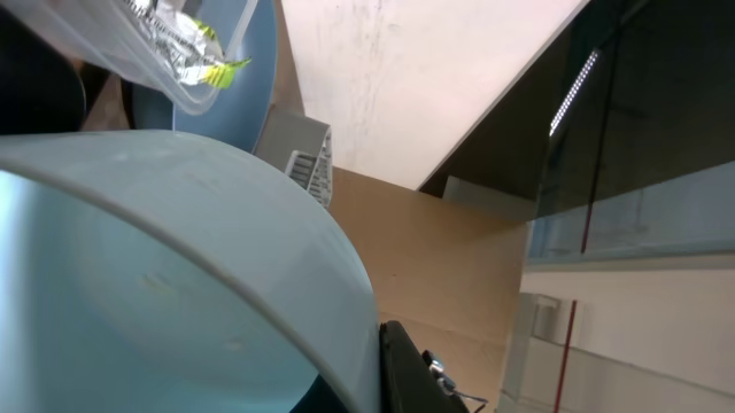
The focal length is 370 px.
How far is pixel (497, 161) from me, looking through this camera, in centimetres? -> Approx. 128.9 centimetres
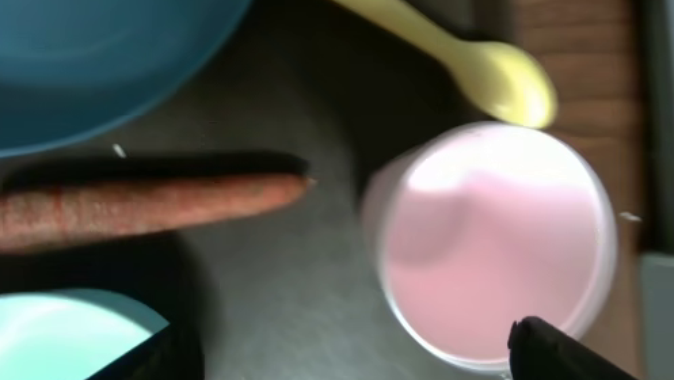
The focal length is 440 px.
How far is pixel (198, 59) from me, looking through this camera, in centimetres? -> Approx. 15.2 centimetres
